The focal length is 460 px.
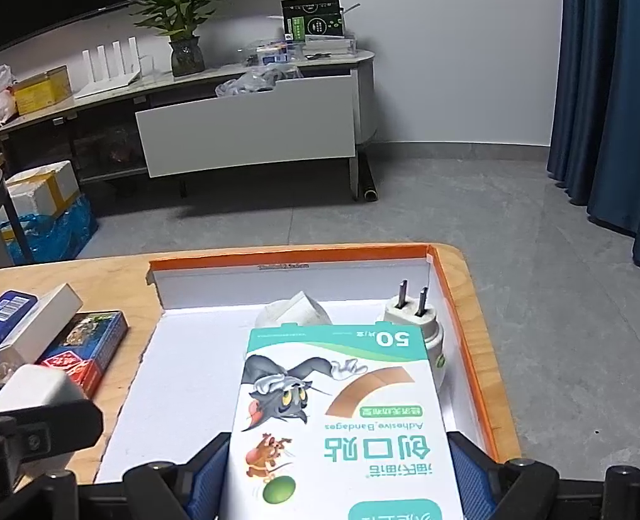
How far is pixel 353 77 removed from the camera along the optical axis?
1201mm

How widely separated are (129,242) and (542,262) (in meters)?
1.21

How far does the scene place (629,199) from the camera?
1.19 meters

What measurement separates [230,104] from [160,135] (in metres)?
0.22

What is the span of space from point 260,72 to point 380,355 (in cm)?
124.9

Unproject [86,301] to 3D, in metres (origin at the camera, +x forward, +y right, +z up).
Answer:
(0.423, -0.231, -0.034)

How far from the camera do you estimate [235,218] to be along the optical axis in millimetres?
1451

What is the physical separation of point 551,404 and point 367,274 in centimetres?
59.7

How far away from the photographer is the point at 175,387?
1.019 ft

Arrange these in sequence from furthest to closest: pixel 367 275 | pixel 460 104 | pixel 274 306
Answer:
1. pixel 460 104
2. pixel 367 275
3. pixel 274 306

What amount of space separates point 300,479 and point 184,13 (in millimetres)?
1491

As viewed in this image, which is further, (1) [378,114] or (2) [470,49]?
(1) [378,114]

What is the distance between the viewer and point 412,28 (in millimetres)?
1519

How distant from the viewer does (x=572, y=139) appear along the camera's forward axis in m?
1.41

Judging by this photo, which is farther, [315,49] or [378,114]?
[378,114]

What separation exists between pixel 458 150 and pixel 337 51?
0.65 m

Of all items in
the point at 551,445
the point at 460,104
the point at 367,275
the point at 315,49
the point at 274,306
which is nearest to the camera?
the point at 274,306

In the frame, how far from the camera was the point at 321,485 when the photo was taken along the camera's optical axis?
11.2 centimetres

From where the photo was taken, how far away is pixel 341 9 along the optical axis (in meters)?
1.49

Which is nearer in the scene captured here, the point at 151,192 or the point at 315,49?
the point at 315,49

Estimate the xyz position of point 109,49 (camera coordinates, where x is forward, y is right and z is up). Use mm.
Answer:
(1500, -775, 809)

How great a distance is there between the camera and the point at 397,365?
0.15 metres

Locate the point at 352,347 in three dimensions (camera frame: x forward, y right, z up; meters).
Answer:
(0.161, 0.011, -0.030)
